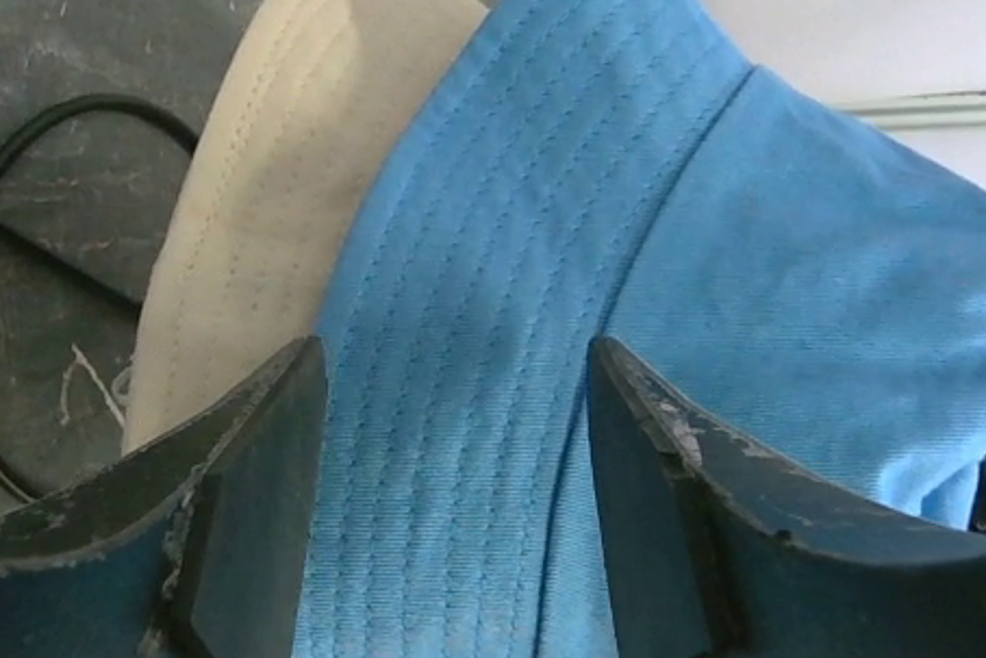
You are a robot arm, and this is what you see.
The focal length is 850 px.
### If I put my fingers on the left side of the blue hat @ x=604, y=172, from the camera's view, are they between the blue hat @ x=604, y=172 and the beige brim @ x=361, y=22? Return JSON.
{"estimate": "yes"}

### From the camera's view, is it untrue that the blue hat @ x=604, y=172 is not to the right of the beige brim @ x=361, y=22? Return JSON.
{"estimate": "yes"}

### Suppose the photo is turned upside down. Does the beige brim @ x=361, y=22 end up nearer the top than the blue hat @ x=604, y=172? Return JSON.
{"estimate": "no"}

